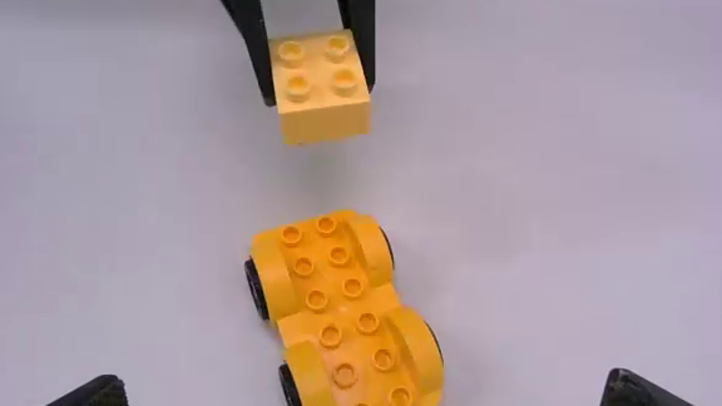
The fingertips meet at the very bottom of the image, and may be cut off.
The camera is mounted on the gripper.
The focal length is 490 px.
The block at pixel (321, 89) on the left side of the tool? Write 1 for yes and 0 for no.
1

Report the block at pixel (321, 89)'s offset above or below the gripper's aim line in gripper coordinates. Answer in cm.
3.9 cm up

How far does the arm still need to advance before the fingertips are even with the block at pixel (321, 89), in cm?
10.5 cm

